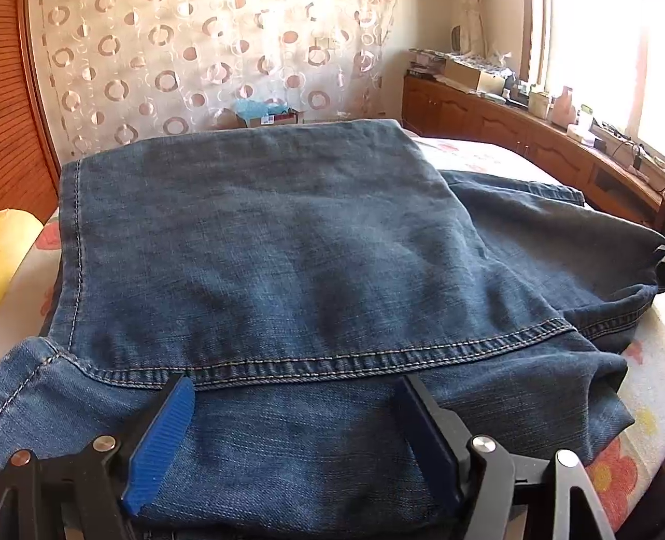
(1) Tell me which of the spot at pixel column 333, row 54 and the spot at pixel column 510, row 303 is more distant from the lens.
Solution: the spot at pixel column 333, row 54
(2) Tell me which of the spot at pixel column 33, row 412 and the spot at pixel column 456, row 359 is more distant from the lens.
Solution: the spot at pixel column 456, row 359
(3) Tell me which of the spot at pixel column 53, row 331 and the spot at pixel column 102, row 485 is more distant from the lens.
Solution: the spot at pixel column 53, row 331
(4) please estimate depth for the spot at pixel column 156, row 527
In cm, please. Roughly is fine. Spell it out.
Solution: six centimetres
